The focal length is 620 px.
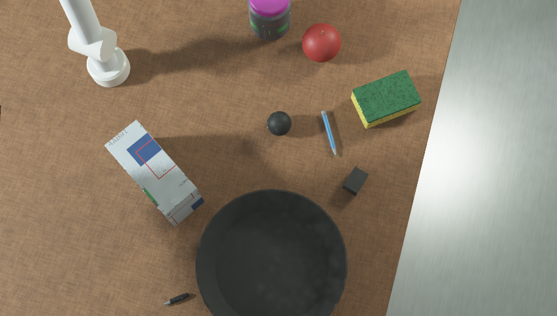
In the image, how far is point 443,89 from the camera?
1.760 m

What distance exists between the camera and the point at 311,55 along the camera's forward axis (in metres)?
1.092

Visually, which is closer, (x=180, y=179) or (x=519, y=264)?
(x=180, y=179)

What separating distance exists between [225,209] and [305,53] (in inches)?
12.27

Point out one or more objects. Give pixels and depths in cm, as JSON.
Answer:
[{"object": "pen", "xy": [329, 131], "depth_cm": 108.2}, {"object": "plug", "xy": [177, 299], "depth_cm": 100.3}, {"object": "box", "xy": [155, 172], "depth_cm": 97.5}, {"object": "ball", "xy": [279, 123], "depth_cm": 105.3}]

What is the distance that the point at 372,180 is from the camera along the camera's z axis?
1.065 meters

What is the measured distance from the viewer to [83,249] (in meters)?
1.037

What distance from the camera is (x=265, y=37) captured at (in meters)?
1.129

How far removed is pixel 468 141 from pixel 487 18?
1.271 feet

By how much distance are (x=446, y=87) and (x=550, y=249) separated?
51.3cm

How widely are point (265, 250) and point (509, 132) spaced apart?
98.1 centimetres

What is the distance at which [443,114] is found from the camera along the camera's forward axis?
5.705 ft

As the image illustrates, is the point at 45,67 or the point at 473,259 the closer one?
the point at 45,67

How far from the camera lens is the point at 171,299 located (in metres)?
1.003

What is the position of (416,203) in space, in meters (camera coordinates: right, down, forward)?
(0.369, 0.122, 1.666)

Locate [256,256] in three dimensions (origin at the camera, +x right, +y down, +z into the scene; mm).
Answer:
(-36, 161, 1026)

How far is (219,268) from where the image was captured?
102.1 cm

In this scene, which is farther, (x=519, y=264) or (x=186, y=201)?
(x=519, y=264)
